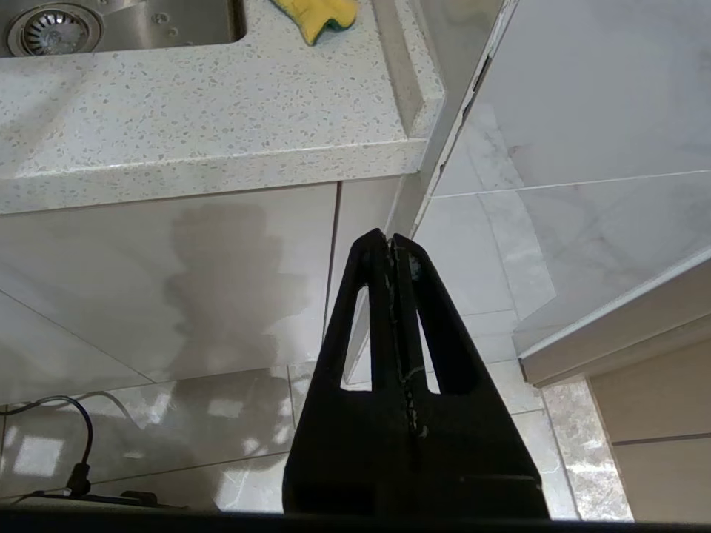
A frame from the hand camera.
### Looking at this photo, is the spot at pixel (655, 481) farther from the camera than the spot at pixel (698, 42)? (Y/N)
Y

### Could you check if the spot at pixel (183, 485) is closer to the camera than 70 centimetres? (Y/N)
N

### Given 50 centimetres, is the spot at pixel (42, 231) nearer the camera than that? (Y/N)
Y

